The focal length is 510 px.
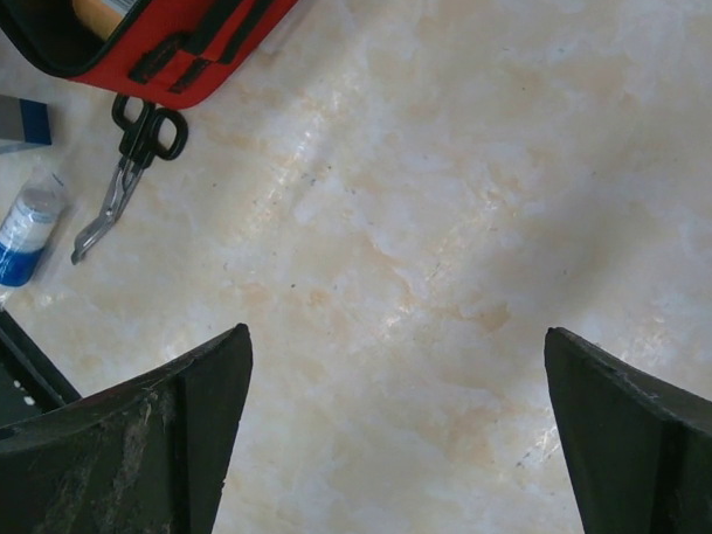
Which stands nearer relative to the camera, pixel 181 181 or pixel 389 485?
pixel 389 485

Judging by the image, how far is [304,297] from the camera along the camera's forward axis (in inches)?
13.16

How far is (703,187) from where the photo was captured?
0.766 feet

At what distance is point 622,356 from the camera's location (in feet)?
0.84

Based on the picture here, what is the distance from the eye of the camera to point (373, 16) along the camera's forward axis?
0.29 m

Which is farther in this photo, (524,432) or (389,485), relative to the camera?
(389,485)

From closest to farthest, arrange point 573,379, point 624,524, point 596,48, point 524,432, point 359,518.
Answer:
point 624,524 → point 573,379 → point 596,48 → point 524,432 → point 359,518

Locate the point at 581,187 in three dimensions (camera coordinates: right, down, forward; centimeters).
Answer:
(12.0, -4.2, 25.7)

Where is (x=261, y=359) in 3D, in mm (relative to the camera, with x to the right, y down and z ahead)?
(-63, 63, 353)

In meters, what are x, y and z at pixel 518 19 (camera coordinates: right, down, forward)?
(0.087, -0.133, 0.262)

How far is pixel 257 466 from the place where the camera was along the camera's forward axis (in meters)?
0.36

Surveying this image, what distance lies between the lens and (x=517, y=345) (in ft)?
0.92

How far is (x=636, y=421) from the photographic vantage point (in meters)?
0.09

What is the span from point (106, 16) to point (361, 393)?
0.875 ft

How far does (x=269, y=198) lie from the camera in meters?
0.34

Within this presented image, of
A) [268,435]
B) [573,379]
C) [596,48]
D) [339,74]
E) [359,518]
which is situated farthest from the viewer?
[268,435]

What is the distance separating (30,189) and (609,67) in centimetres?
40.1

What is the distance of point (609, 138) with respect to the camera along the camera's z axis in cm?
24.9

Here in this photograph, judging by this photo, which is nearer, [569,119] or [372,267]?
[569,119]

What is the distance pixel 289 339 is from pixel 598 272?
19.7cm

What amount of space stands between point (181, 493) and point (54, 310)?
1.264ft

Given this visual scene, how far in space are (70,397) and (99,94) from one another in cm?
24.3
